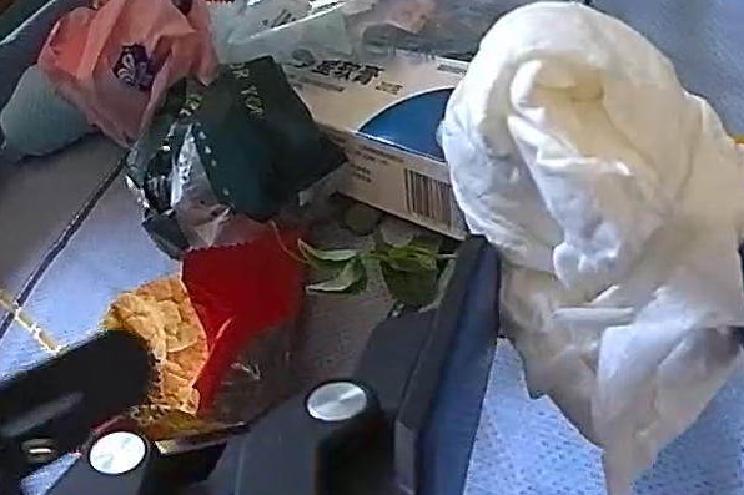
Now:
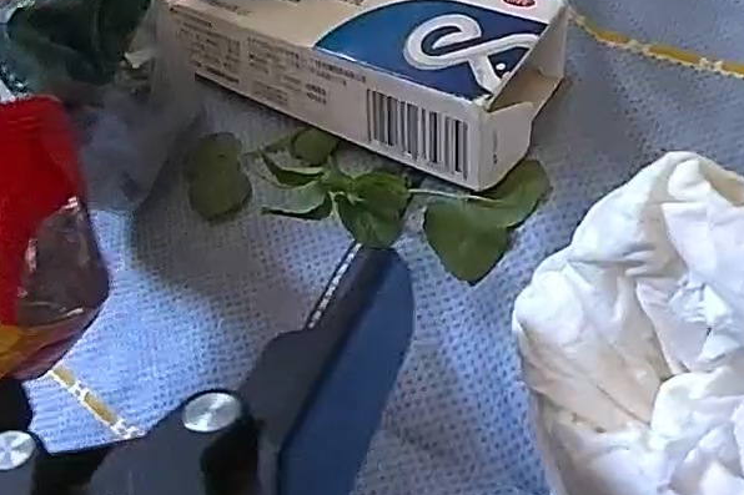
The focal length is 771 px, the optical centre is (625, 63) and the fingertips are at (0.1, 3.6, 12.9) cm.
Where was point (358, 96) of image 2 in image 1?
[398, 175]
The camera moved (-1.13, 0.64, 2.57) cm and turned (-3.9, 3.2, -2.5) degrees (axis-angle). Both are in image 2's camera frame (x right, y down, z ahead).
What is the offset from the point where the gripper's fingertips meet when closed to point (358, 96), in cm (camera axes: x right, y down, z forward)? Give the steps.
Match in image 1: (398, 175)
Lens distortion: too large to triangulate
Depth ≈ 18.5 cm
Right of the camera ≈ -6.7 cm
Down from the camera ≈ 0.8 cm
Offset = (right, down, depth) − fingertips = (-6.7, 0.8, 18.5) − (0.1, 3.6, 12.9) = (-6.8, -2.8, 5.6) cm
Between the fingers? no
